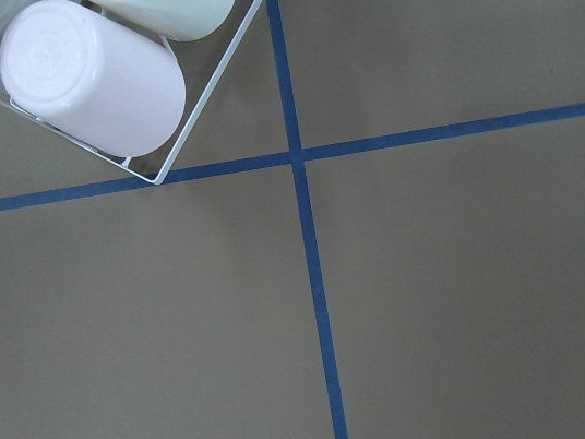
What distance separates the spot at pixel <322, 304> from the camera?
Its depth is about 39.4 centimetres.
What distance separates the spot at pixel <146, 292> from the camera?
Its depth is about 39.8 centimetres.
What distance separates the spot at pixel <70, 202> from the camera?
Its depth is about 40.4 centimetres.
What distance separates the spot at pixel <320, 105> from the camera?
Its depth is about 40.4 centimetres.
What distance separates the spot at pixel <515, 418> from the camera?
Its depth is about 38.4 centimetres.
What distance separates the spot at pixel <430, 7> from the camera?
Its depth is about 40.6 centimetres.
